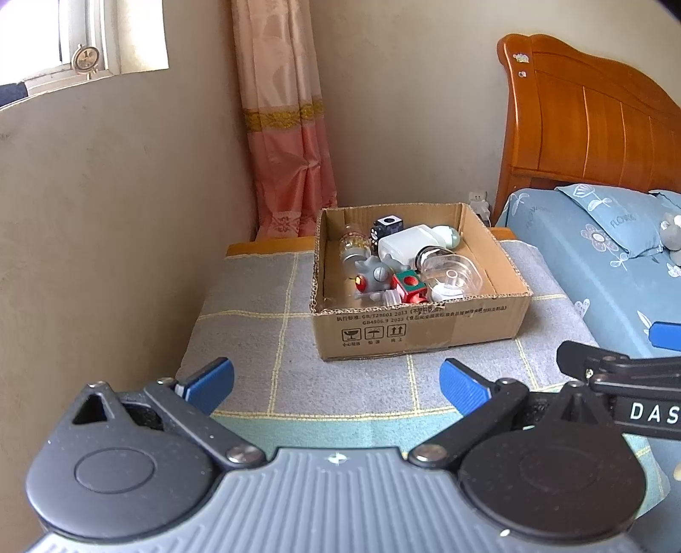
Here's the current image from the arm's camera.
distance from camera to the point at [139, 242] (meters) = 0.380
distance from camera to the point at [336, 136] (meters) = 1.097
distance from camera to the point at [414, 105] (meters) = 1.013
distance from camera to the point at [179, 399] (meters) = 0.081
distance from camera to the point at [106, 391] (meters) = 0.076
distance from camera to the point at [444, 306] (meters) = 0.311
